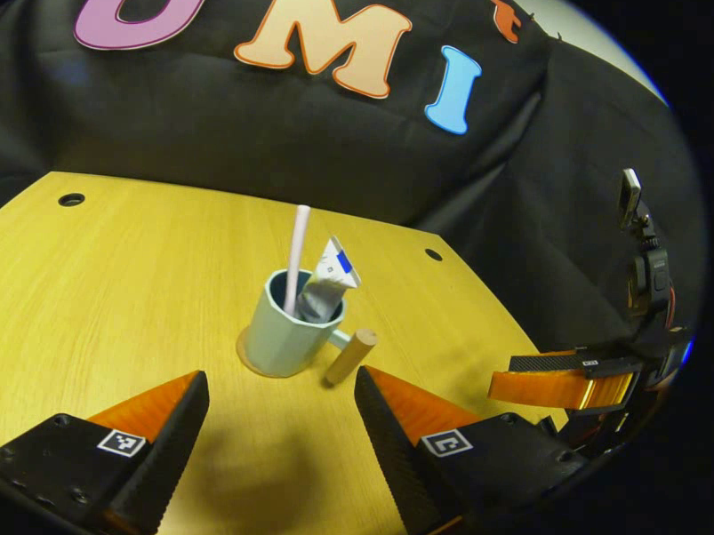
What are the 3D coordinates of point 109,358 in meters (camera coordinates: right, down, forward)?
(-0.234, 0.109, 0.188)

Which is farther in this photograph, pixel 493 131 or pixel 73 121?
pixel 493 131

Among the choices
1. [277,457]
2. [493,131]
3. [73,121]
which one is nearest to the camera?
[277,457]

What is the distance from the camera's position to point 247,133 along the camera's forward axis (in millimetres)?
470

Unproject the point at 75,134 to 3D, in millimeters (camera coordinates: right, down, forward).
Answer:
(-518, -302, 282)

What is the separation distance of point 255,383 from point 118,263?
257 mm

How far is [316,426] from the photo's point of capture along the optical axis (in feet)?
0.831

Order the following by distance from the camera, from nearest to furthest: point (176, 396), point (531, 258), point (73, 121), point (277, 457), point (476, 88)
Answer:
point (176, 396) → point (277, 457) → point (73, 121) → point (476, 88) → point (531, 258)

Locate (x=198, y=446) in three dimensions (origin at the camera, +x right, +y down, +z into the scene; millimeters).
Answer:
(-125, 185, 176)

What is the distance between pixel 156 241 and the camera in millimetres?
351

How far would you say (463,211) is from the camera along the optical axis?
3.001ft

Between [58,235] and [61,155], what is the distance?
26.4 cm

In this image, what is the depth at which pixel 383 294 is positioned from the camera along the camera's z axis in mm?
512

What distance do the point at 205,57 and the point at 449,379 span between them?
0.731 m

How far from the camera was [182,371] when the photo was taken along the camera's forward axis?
22.8 cm

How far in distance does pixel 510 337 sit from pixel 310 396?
20.88 inches

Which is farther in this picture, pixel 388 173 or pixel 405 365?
pixel 388 173

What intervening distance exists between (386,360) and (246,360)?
0.625 feet

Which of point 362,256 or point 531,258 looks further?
point 531,258

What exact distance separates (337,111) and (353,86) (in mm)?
74

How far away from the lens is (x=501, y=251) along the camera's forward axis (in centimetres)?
95.4

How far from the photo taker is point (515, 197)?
876 millimetres

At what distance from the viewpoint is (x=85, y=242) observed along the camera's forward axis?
26.9 cm
